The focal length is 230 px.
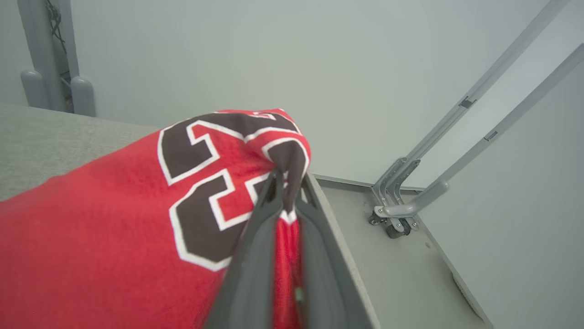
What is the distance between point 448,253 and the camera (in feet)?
2.286

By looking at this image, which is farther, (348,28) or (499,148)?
(499,148)

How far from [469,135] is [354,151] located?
36.6cm

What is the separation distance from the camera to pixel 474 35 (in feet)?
1.703

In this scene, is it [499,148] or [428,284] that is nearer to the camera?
[499,148]

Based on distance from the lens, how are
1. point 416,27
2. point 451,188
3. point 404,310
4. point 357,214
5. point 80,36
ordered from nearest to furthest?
point 80,36 → point 416,27 → point 404,310 → point 451,188 → point 357,214

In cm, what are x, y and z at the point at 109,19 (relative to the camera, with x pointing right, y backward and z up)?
(-33.5, -38.7, 29.3)

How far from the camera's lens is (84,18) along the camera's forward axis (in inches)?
14.83

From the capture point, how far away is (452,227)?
68.9 cm

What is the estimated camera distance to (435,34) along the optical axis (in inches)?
19.93

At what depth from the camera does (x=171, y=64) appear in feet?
1.518

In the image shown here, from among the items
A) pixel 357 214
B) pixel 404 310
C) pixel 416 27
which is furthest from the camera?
pixel 357 214

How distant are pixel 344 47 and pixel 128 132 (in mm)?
468

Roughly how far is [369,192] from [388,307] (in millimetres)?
467

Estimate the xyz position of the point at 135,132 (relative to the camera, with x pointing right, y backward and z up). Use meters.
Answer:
(-0.170, -0.237, 0.052)

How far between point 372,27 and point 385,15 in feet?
0.104

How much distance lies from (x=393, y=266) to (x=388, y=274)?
0.047 metres

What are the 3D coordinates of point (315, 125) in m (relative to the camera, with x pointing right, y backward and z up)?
(0.068, -0.641, 0.158)

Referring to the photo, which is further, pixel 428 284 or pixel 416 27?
pixel 428 284

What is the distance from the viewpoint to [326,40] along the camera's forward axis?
481mm

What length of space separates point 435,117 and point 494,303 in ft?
1.814

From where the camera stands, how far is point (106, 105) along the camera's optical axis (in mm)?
498

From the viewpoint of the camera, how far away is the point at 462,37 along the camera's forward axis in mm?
517
